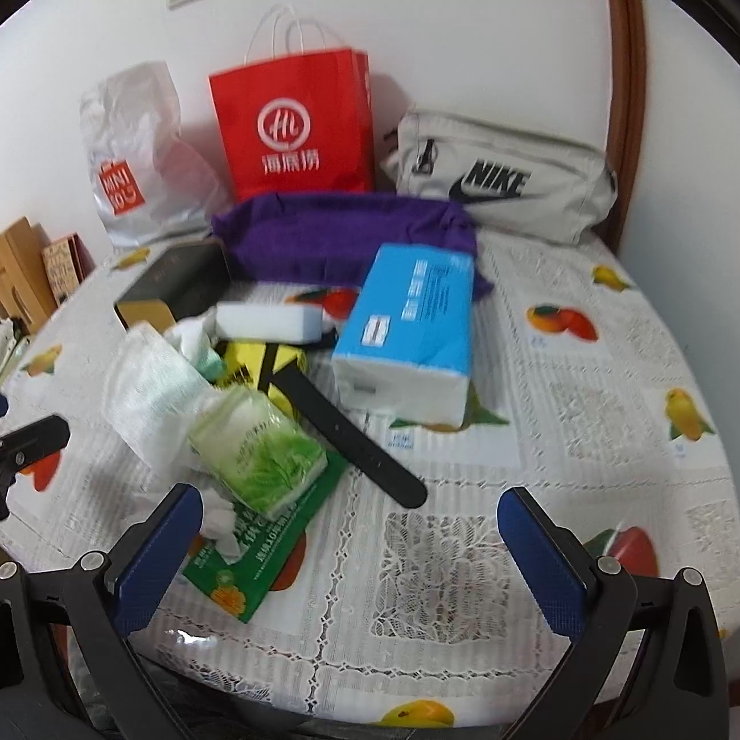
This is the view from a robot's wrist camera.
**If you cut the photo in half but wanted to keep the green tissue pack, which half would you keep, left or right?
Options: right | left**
left

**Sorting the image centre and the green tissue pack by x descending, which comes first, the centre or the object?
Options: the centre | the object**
the centre

